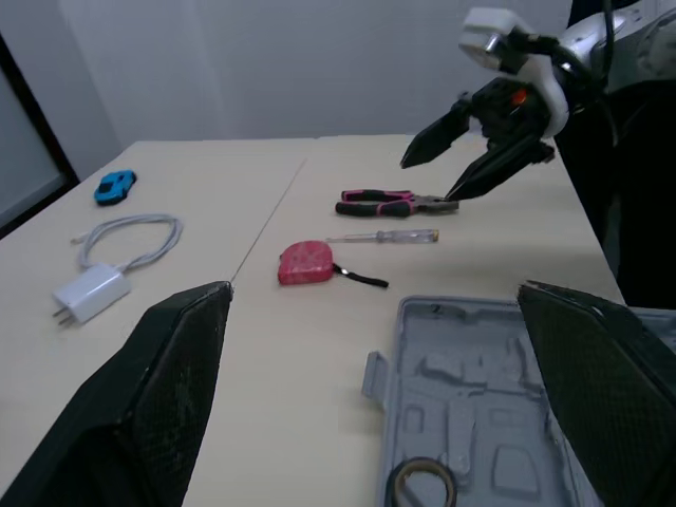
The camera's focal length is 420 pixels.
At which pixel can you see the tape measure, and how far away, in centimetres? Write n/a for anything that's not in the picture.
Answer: (307,262), 44.7 cm
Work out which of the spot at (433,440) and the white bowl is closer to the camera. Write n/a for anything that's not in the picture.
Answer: n/a
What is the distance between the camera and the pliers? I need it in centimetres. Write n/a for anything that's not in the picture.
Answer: Approximately 54.1 cm
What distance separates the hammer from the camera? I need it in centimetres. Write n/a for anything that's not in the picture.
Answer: n/a
